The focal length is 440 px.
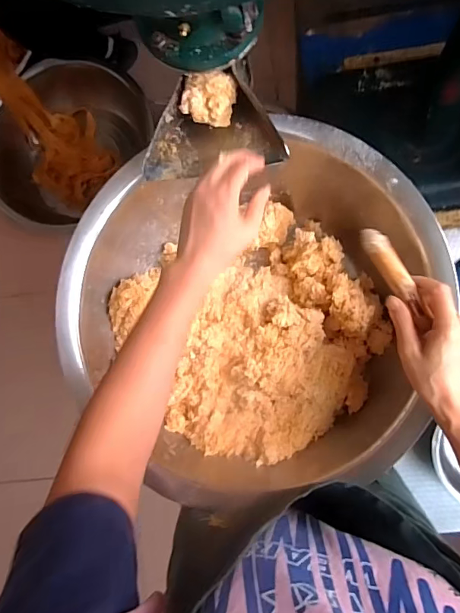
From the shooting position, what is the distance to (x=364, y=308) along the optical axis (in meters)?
0.558

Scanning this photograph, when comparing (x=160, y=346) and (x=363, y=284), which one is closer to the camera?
(x=160, y=346)

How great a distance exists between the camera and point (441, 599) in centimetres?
24.8

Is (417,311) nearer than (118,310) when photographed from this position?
Yes

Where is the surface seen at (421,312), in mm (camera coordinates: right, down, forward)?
(193, 6, 431)

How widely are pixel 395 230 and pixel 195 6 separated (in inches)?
13.30

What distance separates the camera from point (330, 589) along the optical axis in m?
0.256

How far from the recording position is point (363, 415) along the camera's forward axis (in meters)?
0.601

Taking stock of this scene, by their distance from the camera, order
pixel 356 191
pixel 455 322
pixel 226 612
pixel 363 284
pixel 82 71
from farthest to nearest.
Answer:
pixel 82 71 → pixel 363 284 → pixel 356 191 → pixel 455 322 → pixel 226 612

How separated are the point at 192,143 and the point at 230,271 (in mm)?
185

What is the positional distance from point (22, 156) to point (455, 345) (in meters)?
1.488

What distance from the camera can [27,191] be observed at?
4.998 ft

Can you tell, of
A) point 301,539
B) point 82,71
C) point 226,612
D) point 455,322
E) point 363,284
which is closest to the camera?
point 226,612

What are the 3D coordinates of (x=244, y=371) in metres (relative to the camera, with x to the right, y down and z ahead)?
(0.019, 0.081, 0.557)

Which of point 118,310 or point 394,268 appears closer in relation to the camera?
point 394,268

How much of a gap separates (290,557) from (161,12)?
36.9cm

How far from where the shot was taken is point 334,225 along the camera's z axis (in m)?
0.642

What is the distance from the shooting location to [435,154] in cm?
76.1

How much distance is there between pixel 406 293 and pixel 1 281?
178.7cm

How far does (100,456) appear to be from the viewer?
37.1cm

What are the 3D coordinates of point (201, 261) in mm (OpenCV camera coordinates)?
(-27, -45, 433)

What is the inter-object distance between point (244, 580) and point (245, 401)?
1.014 ft

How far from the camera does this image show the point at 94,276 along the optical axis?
57.3cm
